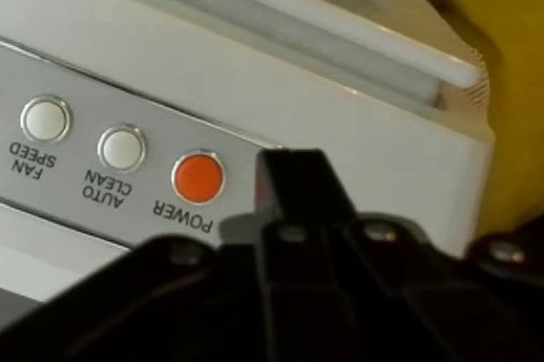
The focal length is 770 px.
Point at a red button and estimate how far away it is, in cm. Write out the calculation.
Location: (197, 173)
Endpoints: (173, 182), (223, 174)
Size in the image = sqrt((223 - 173)^2 + (182 - 174)^2) = 51 px
Physical size: about 1.7 cm
Depth = focal length * physical size / size in the image = 770 * 1.7 / 51 = 25.7 cm
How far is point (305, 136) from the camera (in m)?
0.25
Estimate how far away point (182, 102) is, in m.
0.25
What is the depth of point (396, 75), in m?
0.26
